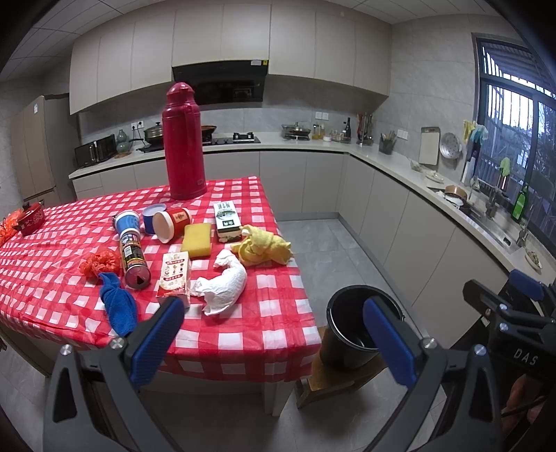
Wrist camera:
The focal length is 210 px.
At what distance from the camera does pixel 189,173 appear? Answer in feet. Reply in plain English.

Somewhere near 2.0 ft.

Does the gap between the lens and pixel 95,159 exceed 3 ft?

yes

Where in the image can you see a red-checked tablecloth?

243,334

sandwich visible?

no

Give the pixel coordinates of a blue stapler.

I'd need a view that shows the blue stapler, and this one doesn't.

